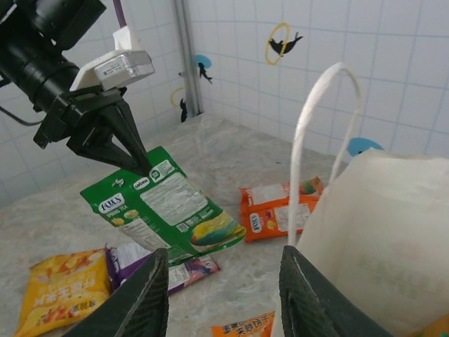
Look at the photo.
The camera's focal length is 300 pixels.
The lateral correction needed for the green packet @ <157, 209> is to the left.
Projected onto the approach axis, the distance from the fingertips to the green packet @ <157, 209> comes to 0.214 meters.
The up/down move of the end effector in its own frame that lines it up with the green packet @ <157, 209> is 0.139 meters down.
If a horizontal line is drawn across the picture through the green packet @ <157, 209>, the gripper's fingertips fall below it.
